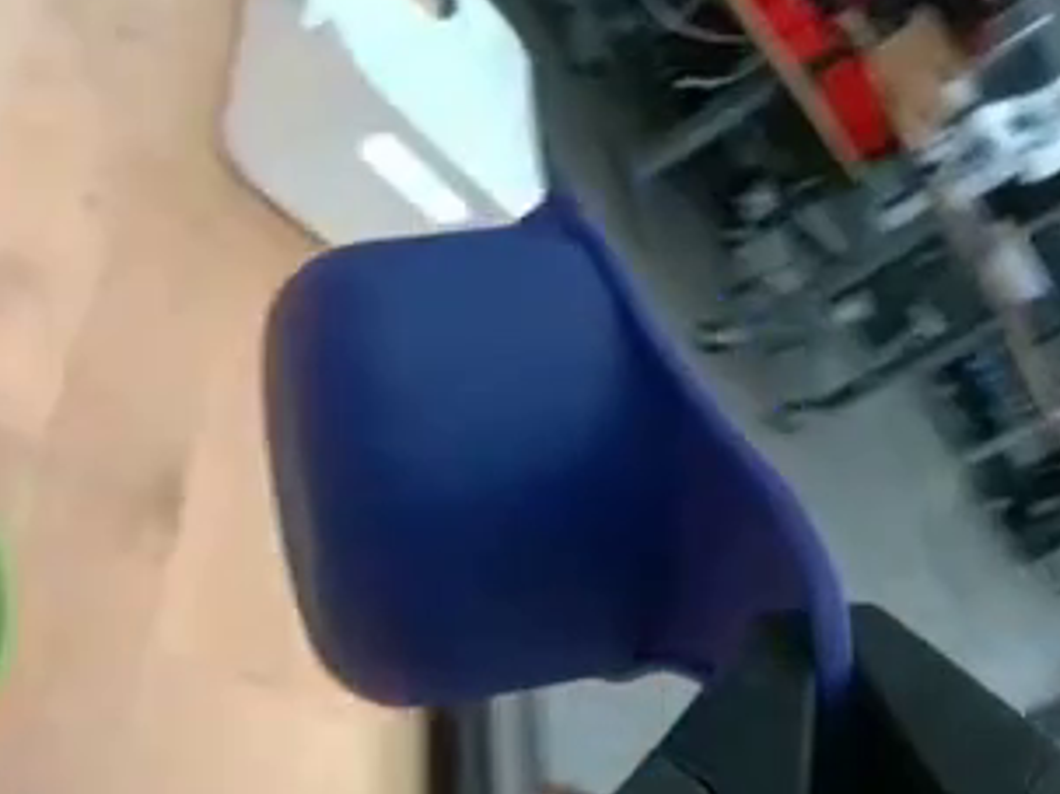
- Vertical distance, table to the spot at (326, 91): 2.3 inches
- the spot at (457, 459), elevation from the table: 8.3 inches
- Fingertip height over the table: 9.2 inches
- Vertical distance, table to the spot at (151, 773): 0.0 inches
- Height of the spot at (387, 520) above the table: 7.9 inches
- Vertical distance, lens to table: 10.7 inches
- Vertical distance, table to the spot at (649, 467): 8.8 inches
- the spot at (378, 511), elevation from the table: 7.9 inches
